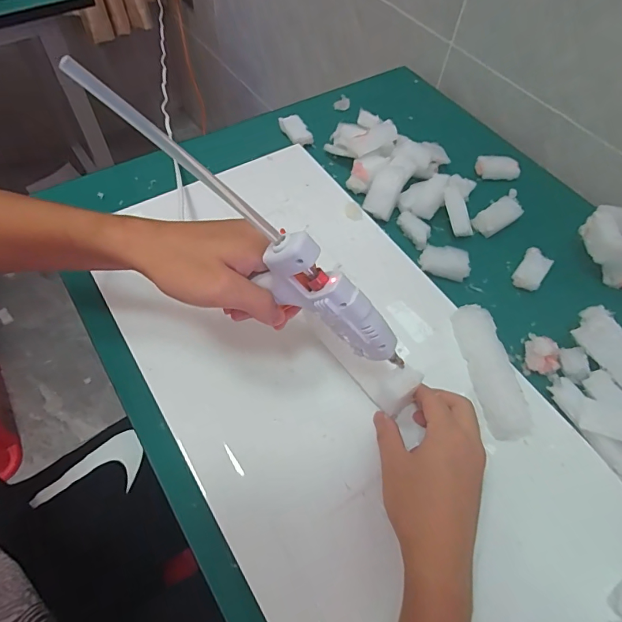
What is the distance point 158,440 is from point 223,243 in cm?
19.4

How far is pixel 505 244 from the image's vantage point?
50.5 cm

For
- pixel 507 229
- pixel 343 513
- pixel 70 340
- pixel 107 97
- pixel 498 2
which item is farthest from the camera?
pixel 70 340

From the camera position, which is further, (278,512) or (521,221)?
(521,221)

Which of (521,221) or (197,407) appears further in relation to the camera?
(521,221)

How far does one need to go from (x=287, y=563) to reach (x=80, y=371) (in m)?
1.07

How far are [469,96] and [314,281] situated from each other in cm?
57.4

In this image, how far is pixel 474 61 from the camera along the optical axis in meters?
0.64

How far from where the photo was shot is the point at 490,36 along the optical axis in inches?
23.84

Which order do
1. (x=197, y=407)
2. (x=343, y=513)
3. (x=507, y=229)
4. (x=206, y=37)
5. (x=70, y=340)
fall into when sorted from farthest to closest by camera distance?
(x=206, y=37)
(x=70, y=340)
(x=507, y=229)
(x=197, y=407)
(x=343, y=513)

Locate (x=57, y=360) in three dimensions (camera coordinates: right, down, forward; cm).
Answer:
(-71.3, 14.0, 119.2)

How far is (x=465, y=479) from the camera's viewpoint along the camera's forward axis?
288 millimetres

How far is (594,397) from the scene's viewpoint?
0.38 meters

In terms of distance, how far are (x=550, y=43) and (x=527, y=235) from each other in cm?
29.7

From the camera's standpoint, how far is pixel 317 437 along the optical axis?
36.3cm

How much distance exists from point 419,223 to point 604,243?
0.20 m

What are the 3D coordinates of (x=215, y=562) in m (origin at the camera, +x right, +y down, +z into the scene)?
(-0.072, 0.190, 0.320)

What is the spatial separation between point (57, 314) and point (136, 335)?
1.04 m

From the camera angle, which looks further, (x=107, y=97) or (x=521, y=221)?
(x=521, y=221)

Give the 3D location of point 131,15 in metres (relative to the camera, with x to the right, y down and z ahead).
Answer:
(-0.549, -0.905, 1.298)

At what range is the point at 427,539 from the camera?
0.880 feet

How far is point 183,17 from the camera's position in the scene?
1.38 m

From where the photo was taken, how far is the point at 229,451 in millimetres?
358
